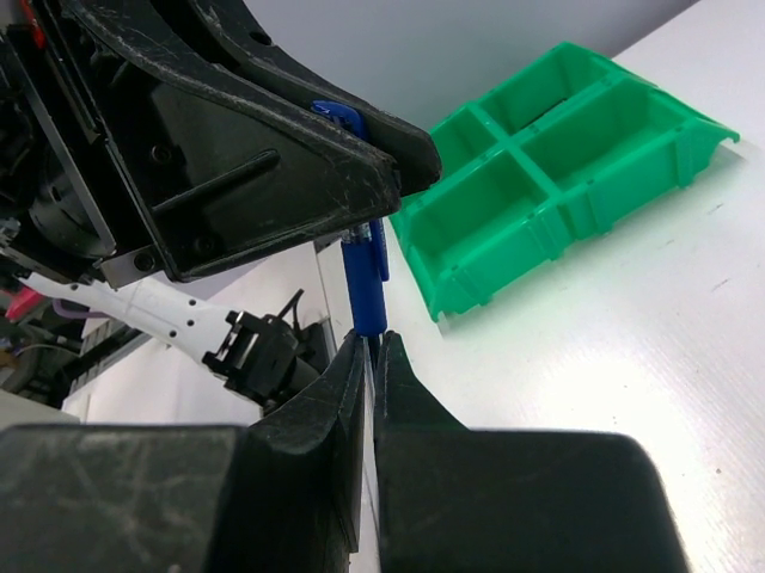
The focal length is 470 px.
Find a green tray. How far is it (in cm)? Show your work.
Location: (569, 146)
Edge pixels: (401, 245), (662, 92)
Span in pixels = sqrt((662 - 401)^2 + (245 - 92)^2) = 303 px
True span: about 33.2 cm
Depth = focal length * true span / span in pixels = 470 * 33.2 / 303 = 51.5 cm
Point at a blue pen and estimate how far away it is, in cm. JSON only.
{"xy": [365, 256], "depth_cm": 13.0}
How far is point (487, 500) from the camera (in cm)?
3.1
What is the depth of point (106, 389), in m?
0.834
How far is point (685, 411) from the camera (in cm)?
36.6
